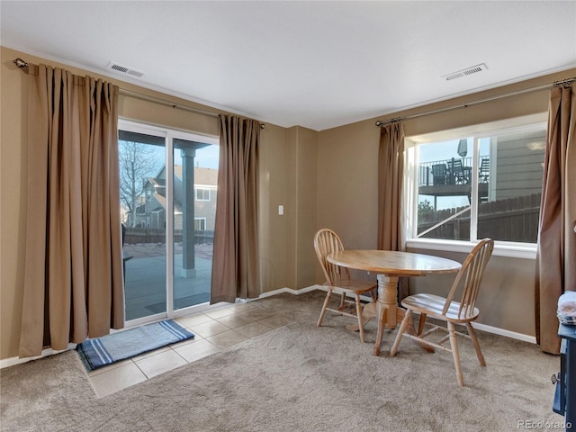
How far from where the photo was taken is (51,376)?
2074 millimetres

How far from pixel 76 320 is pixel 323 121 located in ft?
11.2

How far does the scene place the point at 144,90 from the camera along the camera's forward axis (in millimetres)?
2852

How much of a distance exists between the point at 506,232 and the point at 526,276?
0.51m

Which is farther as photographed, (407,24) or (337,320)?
(337,320)

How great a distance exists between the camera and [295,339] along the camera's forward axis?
8.77ft

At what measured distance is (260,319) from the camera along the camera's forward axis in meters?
3.17

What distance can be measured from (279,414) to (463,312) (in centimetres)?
145

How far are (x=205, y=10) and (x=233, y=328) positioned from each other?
2651mm

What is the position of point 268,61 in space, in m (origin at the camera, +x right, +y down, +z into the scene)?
(-0.16, -1.25, 2.38)

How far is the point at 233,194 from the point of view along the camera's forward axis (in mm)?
3447

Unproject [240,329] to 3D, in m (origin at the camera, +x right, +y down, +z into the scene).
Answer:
(-0.47, 1.13, 2.91)

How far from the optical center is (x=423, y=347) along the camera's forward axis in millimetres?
2498

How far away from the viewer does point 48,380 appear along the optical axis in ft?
6.67

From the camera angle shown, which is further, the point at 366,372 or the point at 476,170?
the point at 476,170

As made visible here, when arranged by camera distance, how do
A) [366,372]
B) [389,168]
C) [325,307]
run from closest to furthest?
[366,372] < [325,307] < [389,168]

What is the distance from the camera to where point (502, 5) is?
5.61 feet

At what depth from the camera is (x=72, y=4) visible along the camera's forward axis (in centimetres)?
173

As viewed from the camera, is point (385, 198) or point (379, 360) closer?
point (379, 360)

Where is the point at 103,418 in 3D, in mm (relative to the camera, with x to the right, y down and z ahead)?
(-1055, 1158, 1675)

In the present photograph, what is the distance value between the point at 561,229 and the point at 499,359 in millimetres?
1162

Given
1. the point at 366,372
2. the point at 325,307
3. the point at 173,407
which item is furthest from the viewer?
the point at 325,307

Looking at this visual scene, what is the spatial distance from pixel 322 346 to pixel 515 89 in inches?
115
